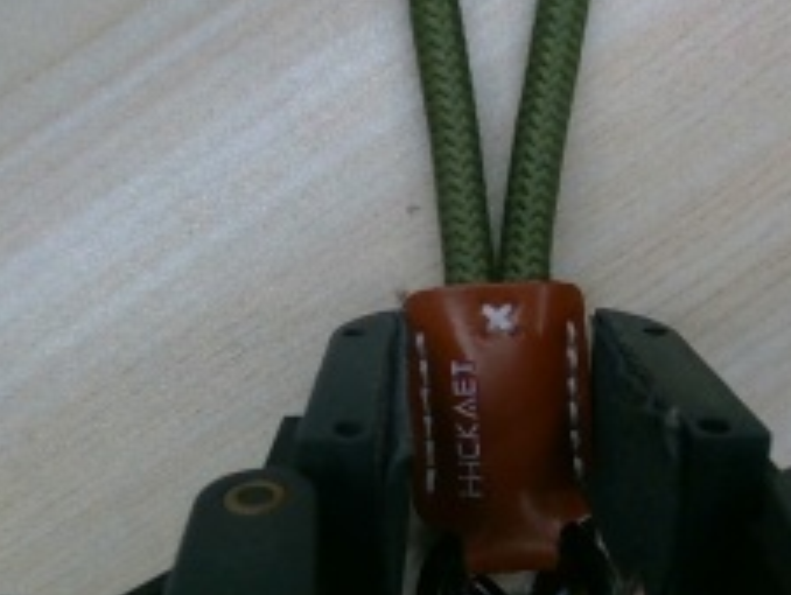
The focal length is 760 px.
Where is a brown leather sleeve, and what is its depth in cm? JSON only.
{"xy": [495, 348], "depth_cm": 8.7}
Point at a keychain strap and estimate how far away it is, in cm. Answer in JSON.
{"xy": [544, 117], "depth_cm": 10.4}
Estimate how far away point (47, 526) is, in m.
0.11
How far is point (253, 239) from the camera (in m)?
0.11
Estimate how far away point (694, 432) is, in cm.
6.8
